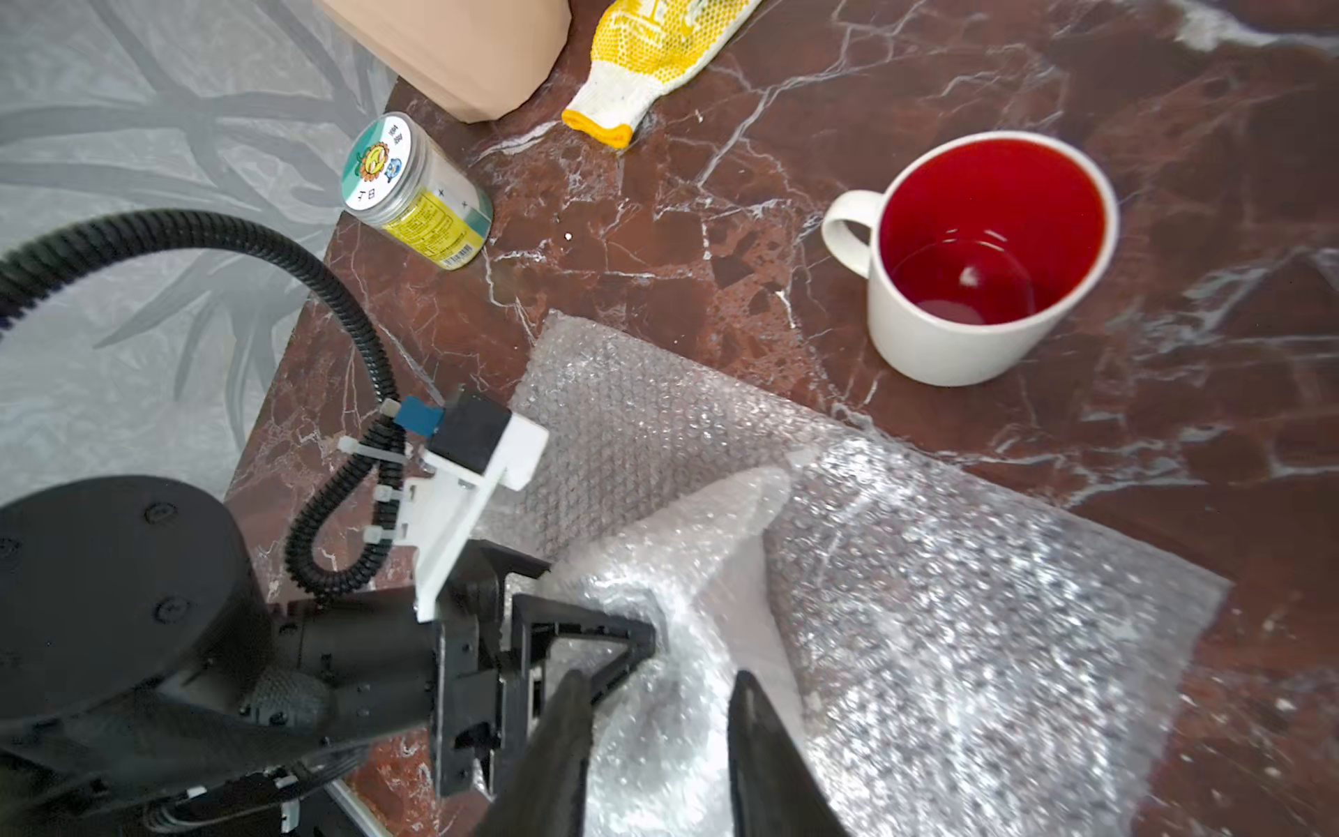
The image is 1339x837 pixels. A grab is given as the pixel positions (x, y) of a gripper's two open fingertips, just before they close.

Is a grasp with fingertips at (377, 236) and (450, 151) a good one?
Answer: Yes

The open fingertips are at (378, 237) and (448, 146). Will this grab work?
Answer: Yes

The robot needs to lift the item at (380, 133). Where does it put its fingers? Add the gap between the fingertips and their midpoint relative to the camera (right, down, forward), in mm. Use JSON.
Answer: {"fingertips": [[376, 234], [443, 142]], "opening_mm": 90, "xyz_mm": [-201, -178, 386]}

